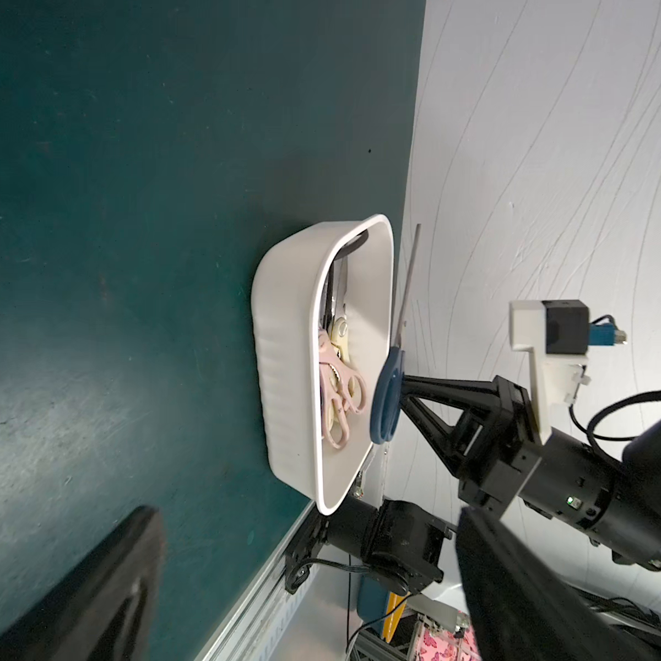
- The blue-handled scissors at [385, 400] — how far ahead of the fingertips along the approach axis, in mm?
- Close to 167mm.
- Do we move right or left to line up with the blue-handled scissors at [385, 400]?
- I'd say right.
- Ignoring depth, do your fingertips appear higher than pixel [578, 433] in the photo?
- No.
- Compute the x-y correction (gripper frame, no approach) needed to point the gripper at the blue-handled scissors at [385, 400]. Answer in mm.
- Move 57mm to the right and 94mm down.
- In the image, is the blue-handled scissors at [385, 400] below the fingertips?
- No.
